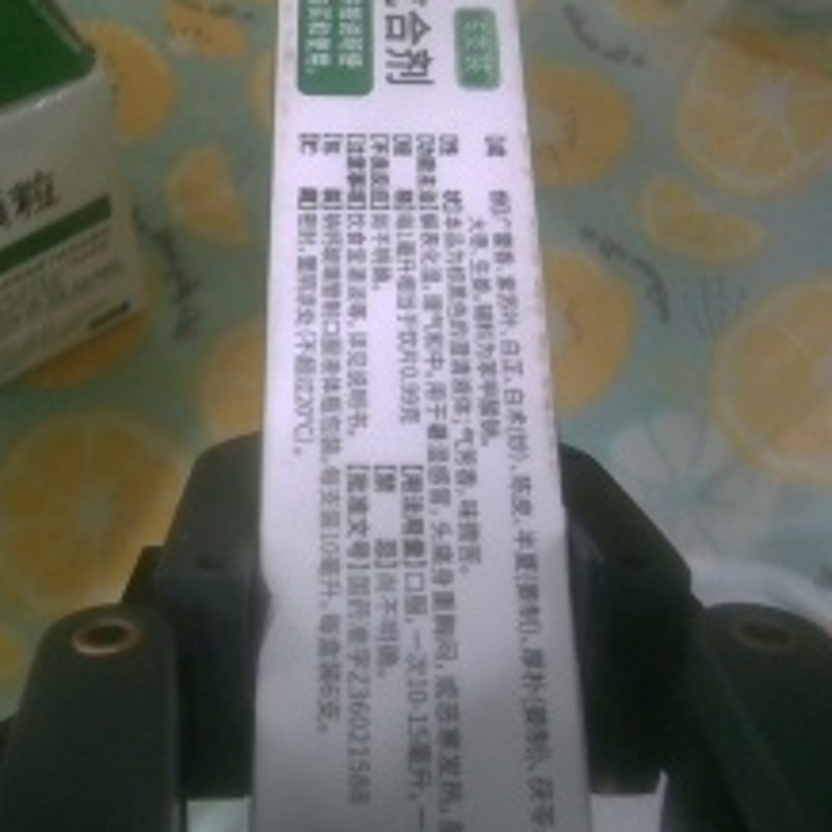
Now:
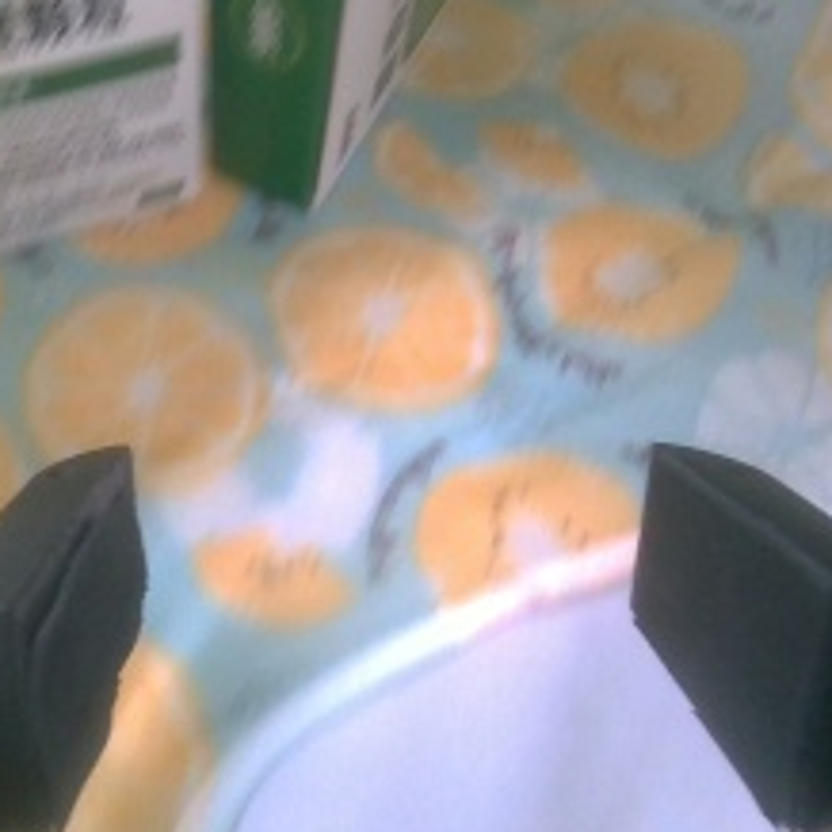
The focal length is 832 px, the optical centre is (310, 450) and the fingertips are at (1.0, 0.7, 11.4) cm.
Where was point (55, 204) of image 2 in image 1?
[11, 354]
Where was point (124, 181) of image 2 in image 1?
[71, 318]
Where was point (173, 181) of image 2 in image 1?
[118, 305]
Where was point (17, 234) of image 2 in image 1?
out of view
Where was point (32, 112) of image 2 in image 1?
out of view
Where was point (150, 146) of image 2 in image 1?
[92, 285]
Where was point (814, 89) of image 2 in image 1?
[696, 135]
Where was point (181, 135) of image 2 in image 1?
[120, 268]
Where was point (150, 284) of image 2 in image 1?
[84, 405]
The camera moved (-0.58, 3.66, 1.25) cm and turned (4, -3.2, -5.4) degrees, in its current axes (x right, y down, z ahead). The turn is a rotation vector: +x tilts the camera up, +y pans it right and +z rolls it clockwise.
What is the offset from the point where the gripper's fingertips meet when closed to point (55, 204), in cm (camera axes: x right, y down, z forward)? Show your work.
Same point in image 1: (11, 354)
Lens distortion: small
Without the rotation = (11, 354) rotated by (-4, 3.2, 5.4) degrees = (72, 389)
Disparity in y = 389 - 204 = 185 px
Pixels from centre = 389 - 450 = -61 px
Depth = (focal length * move down - pixels from centre * move ahead) / disparity = (832 * 3.66 - (-61) * 1.25) / 185 = (3045.12 - (-76.25)) / 185 = 3121.37 / 185 = 16.9 cm
Right of the camera = (x - centre x) * depth / focal length = (55 - 310) * 16.9 / 832 = -5.2 cm
Down from the camera = (y - centre y) * depth / focal length = (204 - 450) * 16.9 / 832 = -5.0 cm
Offset = (right, down, depth) - fingertips = (-5.2, -5.0, 16.9) - (1.0, 0.7, 11.4) = (-6.2, -5.7, 5.5) cm
Between the fingers? no
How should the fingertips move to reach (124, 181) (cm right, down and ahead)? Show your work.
Same point in image 1: (71, 318)
Lens distortion: small
Without the rotation = (71, 318) rotated by (-4, 3.2, 5.4) degrees = (133, 359)
Disparity in y = 359 - 181 = 178 px
Pixels from centre = 359 - 450 = -91 px
Depth = (focal length * move down - pixels from centre * move ahead) / disparity = (832 * 3.66 - (-91) * 1.25) / 178 = (3045.12 - (-113.75)) / 178 = 3158.87 / 178 = 17.7 cm
Right of the camera = (x - centre x) * depth / focal length = (124 - 310) * 17.7 / 832 = -4.0 cm
Down from the camera = (y - centre y) * depth / focal length = (181 - 450) * 17.7 / 832 = -5.7 cm
Offset = (right, down, depth) - fingertips = (-4.0, -5.7, 17.7) - (1.0, 0.7, 11.4) = (-5.0, -6.4, 6.3) cm
Between the fingers? no
